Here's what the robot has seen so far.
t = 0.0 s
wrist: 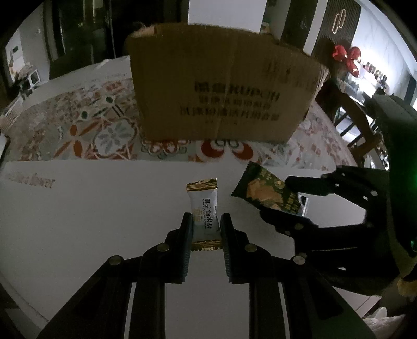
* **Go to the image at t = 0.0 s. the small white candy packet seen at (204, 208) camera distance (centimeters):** 12
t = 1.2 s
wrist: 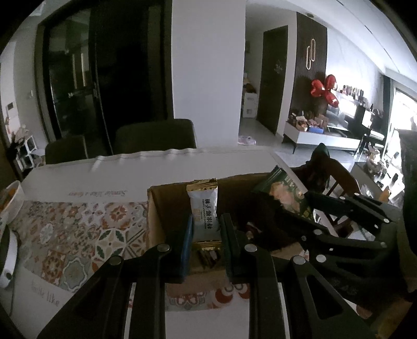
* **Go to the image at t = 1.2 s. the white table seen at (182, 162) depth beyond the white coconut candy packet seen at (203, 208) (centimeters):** 46
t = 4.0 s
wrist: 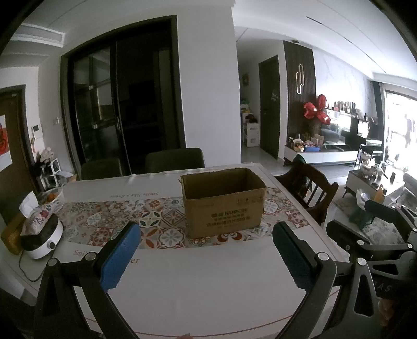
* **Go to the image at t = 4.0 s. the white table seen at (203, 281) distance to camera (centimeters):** 33
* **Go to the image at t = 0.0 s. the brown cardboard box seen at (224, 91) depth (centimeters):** 16
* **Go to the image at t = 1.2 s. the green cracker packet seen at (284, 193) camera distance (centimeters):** 14
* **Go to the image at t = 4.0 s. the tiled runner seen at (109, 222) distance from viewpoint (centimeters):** 53
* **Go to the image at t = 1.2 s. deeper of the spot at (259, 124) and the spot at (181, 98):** spot at (259, 124)
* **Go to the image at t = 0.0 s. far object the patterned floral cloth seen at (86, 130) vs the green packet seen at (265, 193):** patterned floral cloth
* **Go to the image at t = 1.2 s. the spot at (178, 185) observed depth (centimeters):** 25
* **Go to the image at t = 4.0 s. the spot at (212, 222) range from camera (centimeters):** 44
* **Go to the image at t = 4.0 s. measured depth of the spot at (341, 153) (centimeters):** 227
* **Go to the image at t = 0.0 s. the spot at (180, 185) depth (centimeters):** 19
